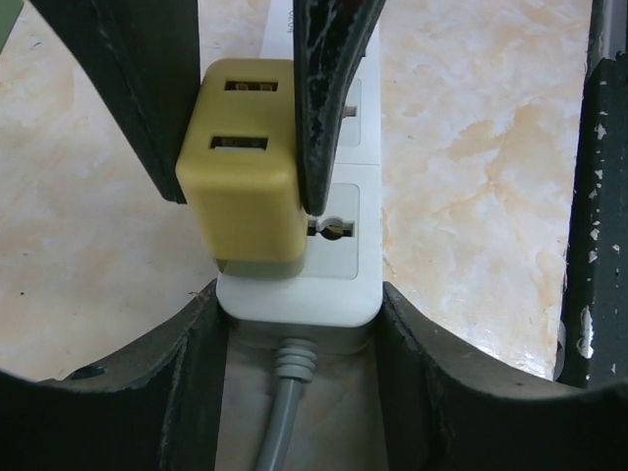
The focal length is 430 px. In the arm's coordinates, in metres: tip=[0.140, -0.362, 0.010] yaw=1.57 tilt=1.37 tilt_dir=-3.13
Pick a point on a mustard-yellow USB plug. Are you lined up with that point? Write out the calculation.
Mustard-yellow USB plug: at (235, 165)
Where the gripper would land if lowered straight down: (301, 289)
Error right in the image ≈ -0.009 m
Error up in the image ≈ -0.003 m
Image right, in the arm's axes = (cos(yaw), sin(yaw)) = (cos(1.57), sin(1.57)) = (0.001, 1.000)
Image up, in the arm's axes = (-sin(yaw), cos(yaw)) = (-1.000, 0.001)
Move = error right × image right + error up × image up = -0.009 × (0.001, 1.000) + (-0.003) × (-1.000, 0.001) = (0.003, -0.009) m
New position = tip + move = (0.140, -0.362) + (0.003, -0.009) = (0.143, -0.371) m
Distance to move = √(0.003² + (-0.009)²) = 0.009 m
Lined up (within 0.02 m)? 0.009 < 0.02, so yes
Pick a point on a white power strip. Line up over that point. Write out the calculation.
White power strip: at (319, 306)
Where the gripper would land if lowered straight down: (301, 289)
Error right in the image ≈ 0.006 m
Error up in the image ≈ -0.016 m
Image right, in the arm's axes = (cos(yaw), sin(yaw)) = (cos(1.57), sin(1.57)) = (0.001, 1.000)
Image up, in the arm's axes = (-sin(yaw), cos(yaw)) = (-1.000, 0.001)
Move = error right × image right + error up × image up = 0.006 × (0.001, 1.000) + (-0.016) × (-1.000, 0.001) = (0.016, 0.006) m
New position = tip + move = (0.140, -0.362) + (0.016, 0.006) = (0.156, -0.356) m
Distance to move = √(0.016² + 0.006²) = 0.017 m
Already lined up (within 0.02 m)? 0.017 < 0.02, so yes
